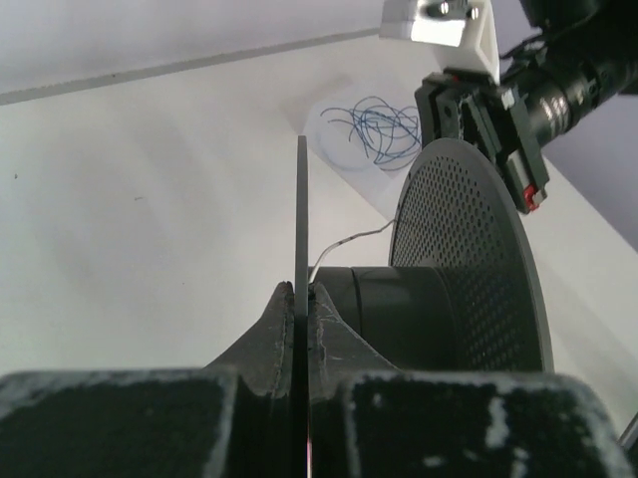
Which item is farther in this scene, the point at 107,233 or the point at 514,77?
the point at 107,233

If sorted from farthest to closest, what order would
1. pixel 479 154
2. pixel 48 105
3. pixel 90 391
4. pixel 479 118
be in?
pixel 48 105, pixel 479 118, pixel 479 154, pixel 90 391

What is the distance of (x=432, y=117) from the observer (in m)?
0.288

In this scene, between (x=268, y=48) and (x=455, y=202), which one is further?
(x=268, y=48)

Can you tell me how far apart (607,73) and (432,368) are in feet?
0.756

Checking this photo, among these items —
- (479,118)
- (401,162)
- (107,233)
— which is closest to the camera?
(479,118)

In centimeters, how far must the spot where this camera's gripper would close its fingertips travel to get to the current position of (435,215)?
7.4

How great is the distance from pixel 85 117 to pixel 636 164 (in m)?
0.833

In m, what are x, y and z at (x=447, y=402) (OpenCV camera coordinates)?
(0.010, 0.013, 0.033)

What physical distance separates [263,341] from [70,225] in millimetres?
421

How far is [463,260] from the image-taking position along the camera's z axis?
16.2cm

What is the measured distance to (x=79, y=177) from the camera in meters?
0.463

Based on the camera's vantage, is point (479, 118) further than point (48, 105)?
No

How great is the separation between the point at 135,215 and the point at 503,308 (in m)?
0.420

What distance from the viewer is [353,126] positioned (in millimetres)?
625

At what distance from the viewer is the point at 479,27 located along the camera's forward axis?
242 millimetres

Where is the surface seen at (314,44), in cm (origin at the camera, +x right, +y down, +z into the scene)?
(-0.8, -33.2, 72.8)

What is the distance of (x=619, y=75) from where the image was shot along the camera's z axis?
272mm

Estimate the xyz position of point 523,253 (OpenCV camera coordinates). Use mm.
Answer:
(60, 4, 126)

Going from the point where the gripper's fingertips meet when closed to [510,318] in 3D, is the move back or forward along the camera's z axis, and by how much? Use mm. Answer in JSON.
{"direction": "back", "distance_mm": 18}

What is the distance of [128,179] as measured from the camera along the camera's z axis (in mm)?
481

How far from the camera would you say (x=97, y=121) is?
1.665 feet

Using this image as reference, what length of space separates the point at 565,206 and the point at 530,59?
51.6cm

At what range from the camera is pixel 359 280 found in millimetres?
177

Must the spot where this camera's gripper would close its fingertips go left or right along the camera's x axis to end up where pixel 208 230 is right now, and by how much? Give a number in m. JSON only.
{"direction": "left", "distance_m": 0.119}

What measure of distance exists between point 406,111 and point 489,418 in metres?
0.695

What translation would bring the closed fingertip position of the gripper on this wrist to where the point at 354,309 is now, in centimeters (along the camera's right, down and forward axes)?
(1.9, 0.9, 1.8)
